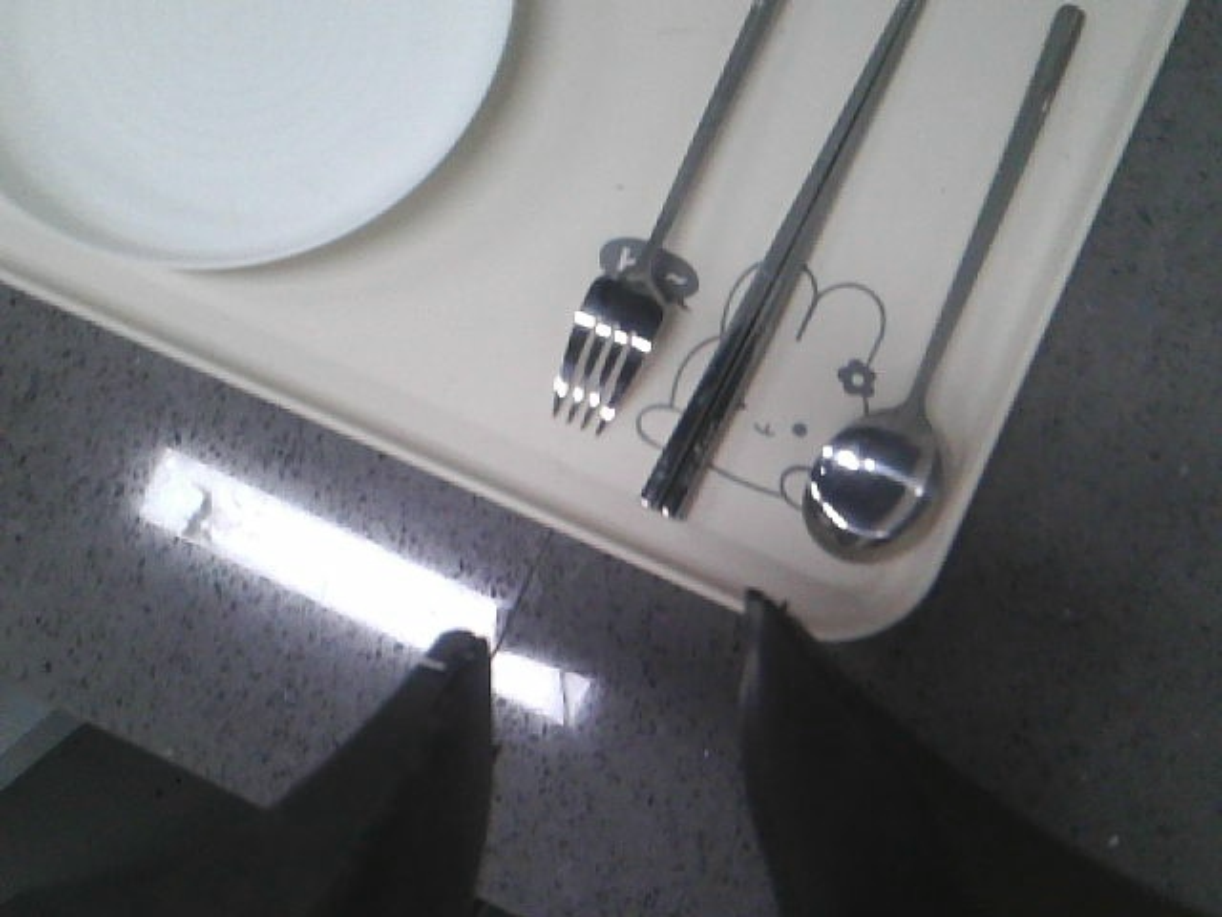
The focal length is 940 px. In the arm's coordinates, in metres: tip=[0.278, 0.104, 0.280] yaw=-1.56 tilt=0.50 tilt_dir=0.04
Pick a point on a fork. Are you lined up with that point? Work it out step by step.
Fork: pixel (621, 314)
Going straight down, the gripper lands at: (636, 624)
Offset right in the picture ≈ -0.002 m
Offset up in the picture ≈ 0.091 m
Picture right, in the arm's axes = (cos(yaw), sin(yaw)) = (cos(-1.56), sin(-1.56)) = (0.011, -1.000)
Picture up, in the arm's axes = (-sin(yaw), cos(yaw)) = (1.000, 0.011)
Move = offset right * picture right + offset up * picture up = -0.002 * (0.011, -1.000) + 0.091 * (1.000, 0.011) = (0.091, 0.003) m
Target = tip + move = (0.278, 0.104) + (0.091, 0.003) = (0.369, 0.107) m
Length of the move = sqrt(0.091^2 + 0.003^2) = 0.091 m
Lined up (within 0.02 m)? 0.091 >= 0.02, so no
